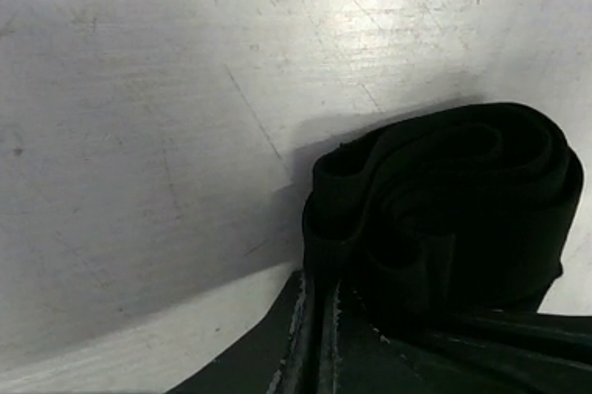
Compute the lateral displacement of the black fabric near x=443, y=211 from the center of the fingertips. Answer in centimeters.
2.8 cm to the right
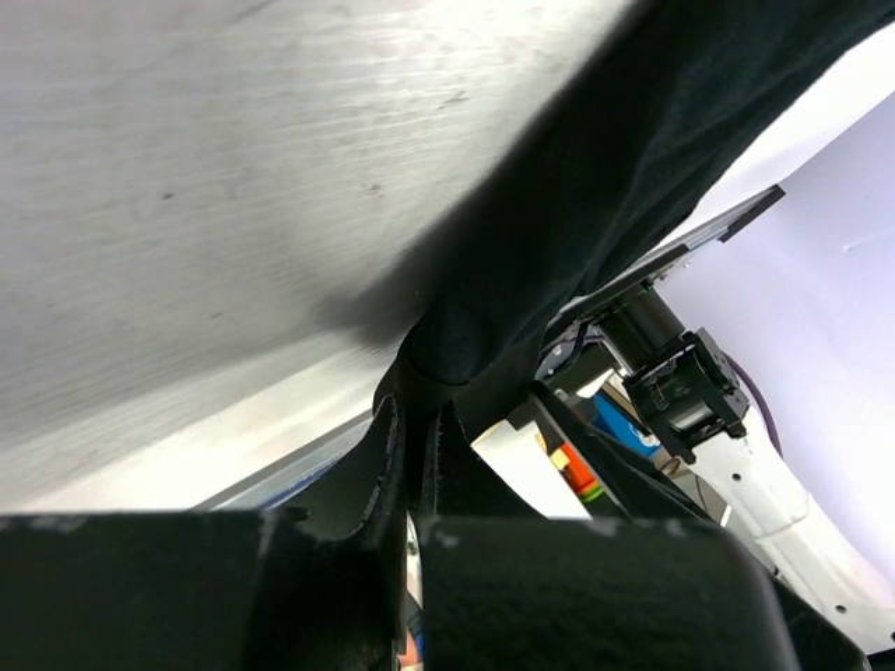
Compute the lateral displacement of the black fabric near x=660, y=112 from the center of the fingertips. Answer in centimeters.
4.8 cm to the right
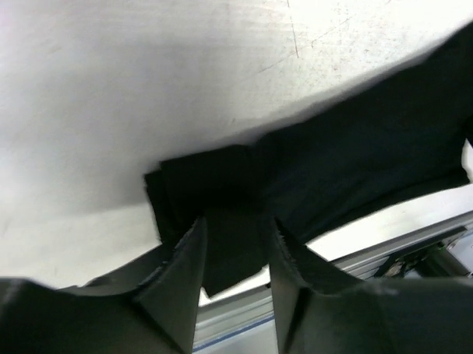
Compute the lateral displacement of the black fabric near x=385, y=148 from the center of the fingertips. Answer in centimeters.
9.1 cm to the right
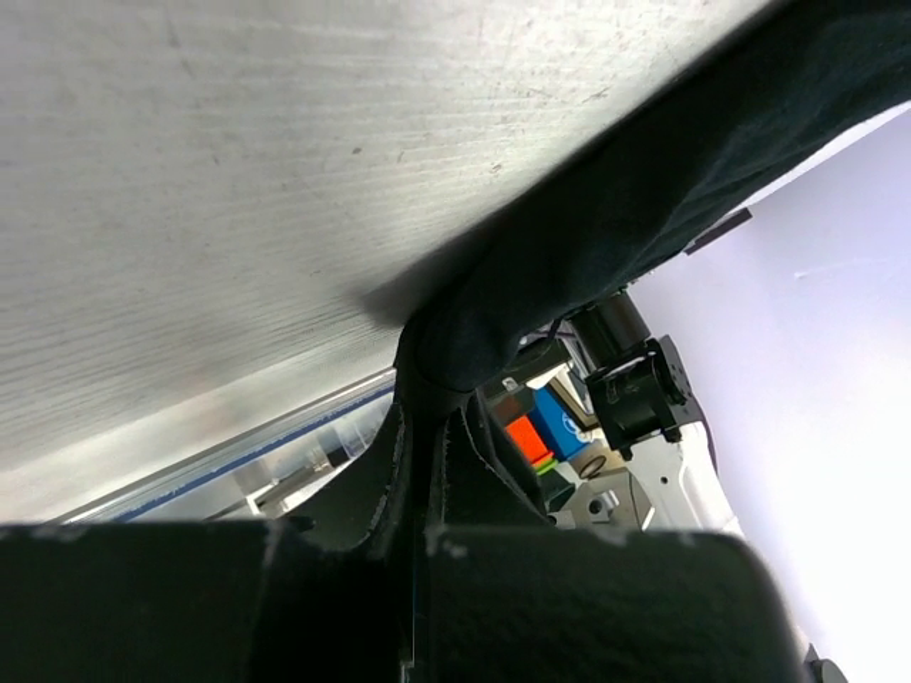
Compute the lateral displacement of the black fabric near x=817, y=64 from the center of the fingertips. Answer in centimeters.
7.1 cm to the right
